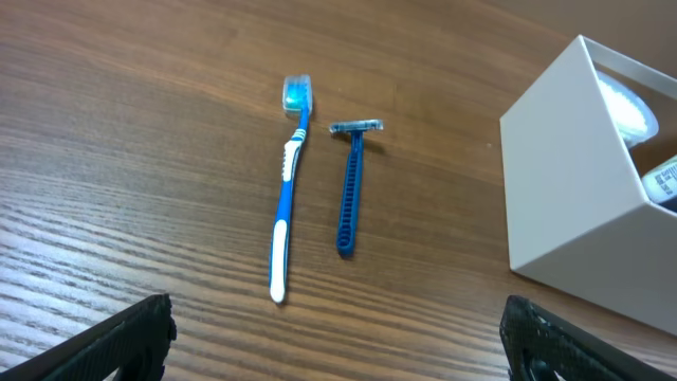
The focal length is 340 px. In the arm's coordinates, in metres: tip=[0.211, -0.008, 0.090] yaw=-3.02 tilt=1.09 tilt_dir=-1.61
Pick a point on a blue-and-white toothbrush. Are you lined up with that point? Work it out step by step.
Blue-and-white toothbrush: pixel (297, 94)
Going straight down, the gripper lands at: (277, 367)
Gap right in the image ≈ -0.007 m, ignoring height (the point only appears right of the landing spot because of the viewpoint)
Gap up in the image ≈ 0.199 m
Image right, in the arm's axes = (cos(yaw), sin(yaw)) = (cos(-3.02), sin(-3.02)) = (-0.993, -0.121)
Image up, in the arm's axes = (-sin(yaw), cos(yaw)) = (0.121, -0.993)
Move = gap right · image right + gap up · image up = -0.007 · (-0.993, -0.121) + 0.199 · (0.121, -0.993) = (0.031, -0.197) m
Goal = tip + move = (0.211, -0.008) + (0.031, -0.197) = (0.242, -0.205) m
Length of the move = √(0.031² + (-0.197)²) = 0.199 m
Lined up (within 0.02 m)? 0.199 ≥ 0.02, so no
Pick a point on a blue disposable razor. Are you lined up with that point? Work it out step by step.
Blue disposable razor: pixel (355, 127)
Going straight down, the gripper lands at: (277, 367)
Gap right in the image ≈ 0.042 m
Gap up in the image ≈ 0.173 m
Image right, in the arm's axes = (cos(yaw), sin(yaw)) = (cos(-3.02), sin(-3.02)) = (-0.993, -0.121)
Image up, in the arm's axes = (-sin(yaw), cos(yaw)) = (0.121, -0.993)
Move = gap right · image right + gap up · image up = 0.042 · (-0.993, -0.121) + 0.173 · (0.121, -0.993) = (-0.021, -0.177) m
Goal = tip + move = (0.211, -0.008) + (-0.021, -0.177) = (0.190, -0.185) m
Length of the move = √((-0.021)² + (-0.177)²) = 0.178 m
Lined up (within 0.02 m)? 0.178 ≥ 0.02, so no
